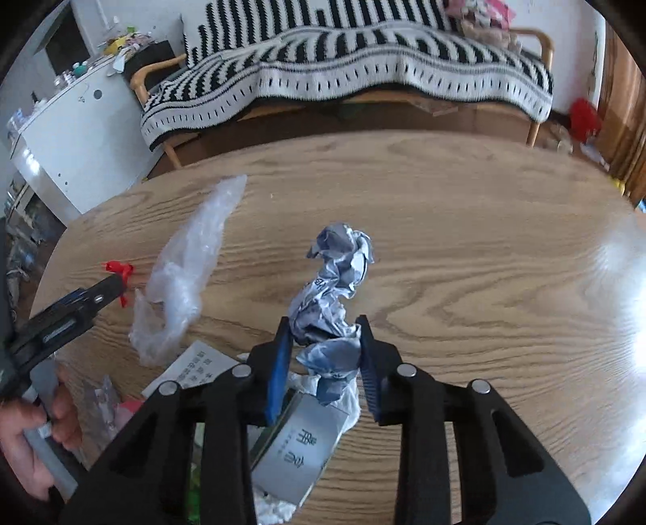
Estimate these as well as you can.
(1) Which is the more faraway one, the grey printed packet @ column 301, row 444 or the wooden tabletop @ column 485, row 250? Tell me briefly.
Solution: I think the wooden tabletop.
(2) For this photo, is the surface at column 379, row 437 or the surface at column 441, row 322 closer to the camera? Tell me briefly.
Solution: The surface at column 379, row 437.
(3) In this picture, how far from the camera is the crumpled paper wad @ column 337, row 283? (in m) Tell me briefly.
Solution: I'd estimate 0.12 metres.
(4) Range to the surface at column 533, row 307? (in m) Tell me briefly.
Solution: Roughly 0.12 metres.
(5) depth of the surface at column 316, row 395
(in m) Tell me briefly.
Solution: 0.11 metres or so.
